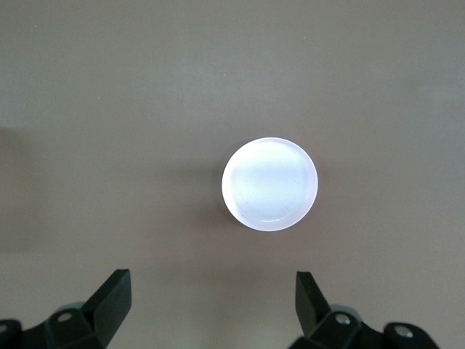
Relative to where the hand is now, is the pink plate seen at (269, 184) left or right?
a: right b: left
a

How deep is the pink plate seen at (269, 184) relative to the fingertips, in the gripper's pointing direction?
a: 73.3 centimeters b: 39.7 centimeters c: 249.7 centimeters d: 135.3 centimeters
b

